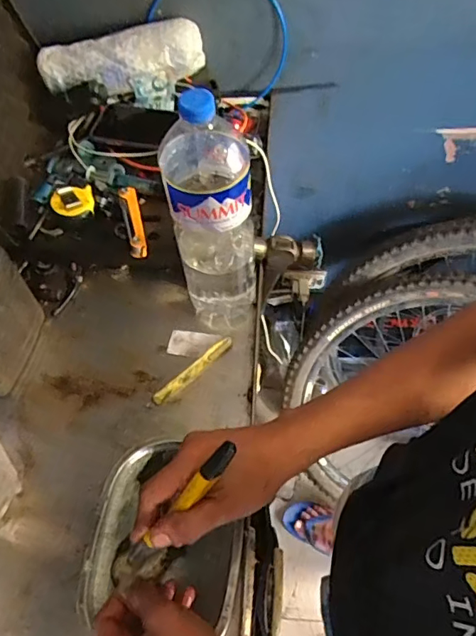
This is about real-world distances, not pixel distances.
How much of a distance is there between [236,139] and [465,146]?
66.5 cm

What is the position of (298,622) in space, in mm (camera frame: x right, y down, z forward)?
(146, 739, 1209)

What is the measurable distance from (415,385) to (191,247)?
349 mm

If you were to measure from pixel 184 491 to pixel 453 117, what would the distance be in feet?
2.74

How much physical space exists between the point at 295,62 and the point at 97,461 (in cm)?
70.4

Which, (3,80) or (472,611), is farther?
(3,80)

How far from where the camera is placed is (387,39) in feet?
2.47

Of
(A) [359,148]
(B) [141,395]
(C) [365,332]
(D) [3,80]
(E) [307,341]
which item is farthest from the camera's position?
(C) [365,332]

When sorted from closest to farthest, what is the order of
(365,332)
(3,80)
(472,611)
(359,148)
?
(472,611)
(3,80)
(359,148)
(365,332)

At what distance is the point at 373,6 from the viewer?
0.71 meters

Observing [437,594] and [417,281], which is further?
[417,281]

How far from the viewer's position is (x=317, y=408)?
1.436ft

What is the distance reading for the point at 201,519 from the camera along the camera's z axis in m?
0.39

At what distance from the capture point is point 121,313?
2.290 feet

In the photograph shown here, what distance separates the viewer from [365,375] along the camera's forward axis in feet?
1.41

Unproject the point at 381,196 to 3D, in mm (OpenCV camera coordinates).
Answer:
(311, -263, 1080)

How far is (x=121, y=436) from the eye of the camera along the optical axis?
1.966 ft

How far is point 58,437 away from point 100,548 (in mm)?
145

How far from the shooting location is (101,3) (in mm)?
780

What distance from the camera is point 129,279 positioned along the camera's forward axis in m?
0.71

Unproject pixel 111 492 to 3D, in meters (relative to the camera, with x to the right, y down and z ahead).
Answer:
(-0.138, 0.190, 0.543)

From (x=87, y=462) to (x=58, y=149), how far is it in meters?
0.48

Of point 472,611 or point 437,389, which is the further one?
point 437,389
